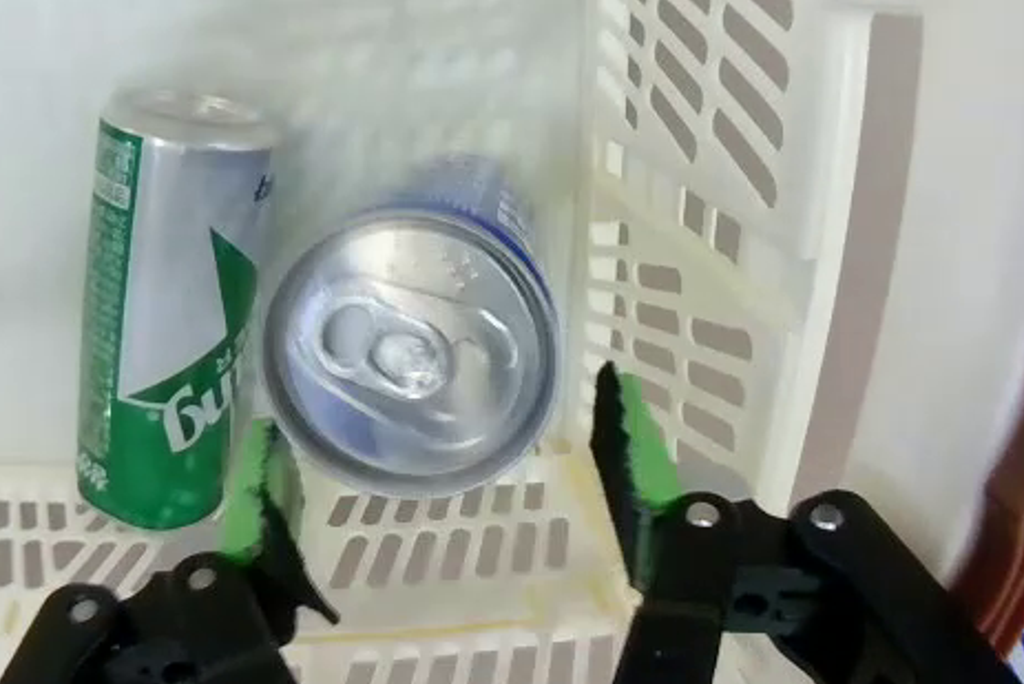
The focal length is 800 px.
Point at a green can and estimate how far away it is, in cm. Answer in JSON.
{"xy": [162, 324], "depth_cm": 21.7}
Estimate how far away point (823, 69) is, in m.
0.125
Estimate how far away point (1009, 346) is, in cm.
8.1
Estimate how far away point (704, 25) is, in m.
0.170
